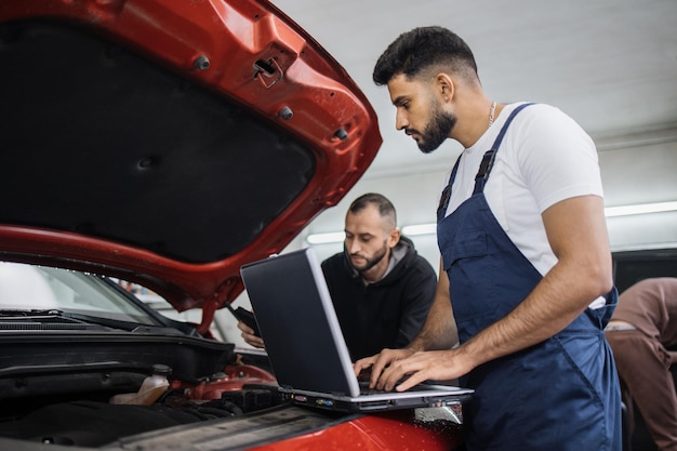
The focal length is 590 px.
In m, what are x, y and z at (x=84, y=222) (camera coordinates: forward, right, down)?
(1.68, -0.72, -0.01)

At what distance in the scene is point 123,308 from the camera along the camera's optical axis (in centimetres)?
215

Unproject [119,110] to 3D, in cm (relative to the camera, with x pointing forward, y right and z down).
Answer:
(135, -50, -26)

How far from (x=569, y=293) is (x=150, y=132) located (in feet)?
3.35

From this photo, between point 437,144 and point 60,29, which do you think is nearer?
point 60,29

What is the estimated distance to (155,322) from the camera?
7.07ft

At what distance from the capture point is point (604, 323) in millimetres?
1384

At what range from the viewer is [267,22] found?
1.27 m

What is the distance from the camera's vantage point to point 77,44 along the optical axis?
1153mm

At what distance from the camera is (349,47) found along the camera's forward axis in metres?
4.41

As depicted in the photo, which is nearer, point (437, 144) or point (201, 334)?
point (437, 144)

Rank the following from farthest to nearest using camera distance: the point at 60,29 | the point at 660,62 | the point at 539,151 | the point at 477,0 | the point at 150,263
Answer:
the point at 660,62 > the point at 477,0 > the point at 150,263 > the point at 539,151 > the point at 60,29

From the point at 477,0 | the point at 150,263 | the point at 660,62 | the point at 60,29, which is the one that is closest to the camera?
the point at 60,29

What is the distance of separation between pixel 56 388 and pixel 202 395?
510mm

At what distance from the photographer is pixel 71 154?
1.42 m

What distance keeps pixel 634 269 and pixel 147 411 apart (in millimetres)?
3732

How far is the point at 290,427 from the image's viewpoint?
1.10 metres

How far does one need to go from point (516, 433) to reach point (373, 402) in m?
0.33

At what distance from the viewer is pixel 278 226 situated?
6.47ft

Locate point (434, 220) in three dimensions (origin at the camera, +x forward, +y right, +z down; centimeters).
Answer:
(739, 119, -7)

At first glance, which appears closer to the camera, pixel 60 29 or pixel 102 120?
pixel 60 29

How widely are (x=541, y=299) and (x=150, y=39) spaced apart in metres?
0.94

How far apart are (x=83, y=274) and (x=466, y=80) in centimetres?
154
